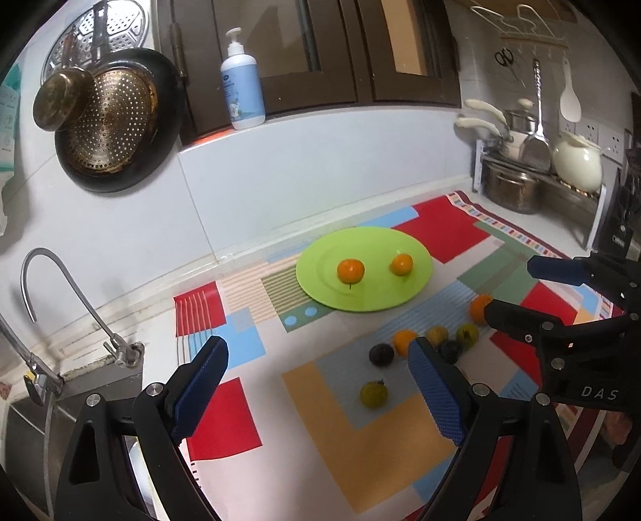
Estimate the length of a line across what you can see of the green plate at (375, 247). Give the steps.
Physical span: about 21.4 cm
Opposite edges: (296, 269), (432, 269)
Apparent span = 432 - 296 = 136 px
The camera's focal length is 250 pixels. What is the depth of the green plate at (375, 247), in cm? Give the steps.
Distance = focal length * physical span / apparent span = 250 * 21.4 / 136 = 39.3 cm
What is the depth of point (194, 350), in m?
0.305
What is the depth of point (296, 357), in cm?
28.7
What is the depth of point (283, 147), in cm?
36.4
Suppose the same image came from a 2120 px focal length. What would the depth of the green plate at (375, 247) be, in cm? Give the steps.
Distance = focal length * physical span / apparent span = 2120 * 21.4 / 136 = 333.6 cm
